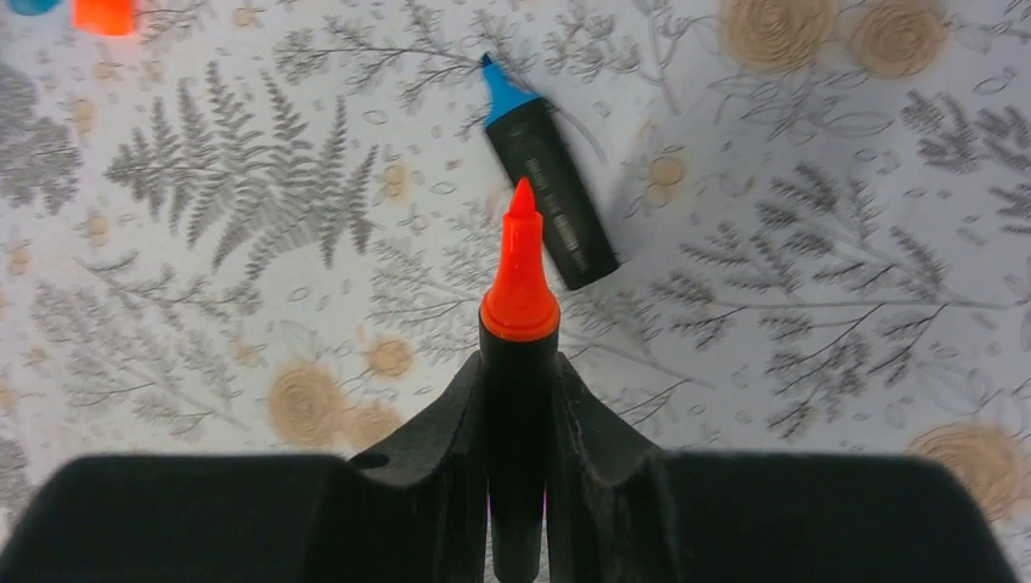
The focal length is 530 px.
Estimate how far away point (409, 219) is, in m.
0.23
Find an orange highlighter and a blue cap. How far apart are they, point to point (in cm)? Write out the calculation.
Orange highlighter: pixel (520, 304), depth ≈ 10.5 cm
Blue cap: pixel (510, 96), depth ≈ 20.3 cm
Gap across the image ≈ 7.9 cm
Depth gap = 20.3 - 10.5 = 9.8 cm
Straight-line distance = √(gap across the image² + depth gap²) = √(7.9² + 9.8²) = 12.6 cm
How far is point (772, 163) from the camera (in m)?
0.20
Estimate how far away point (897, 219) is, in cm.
18.8
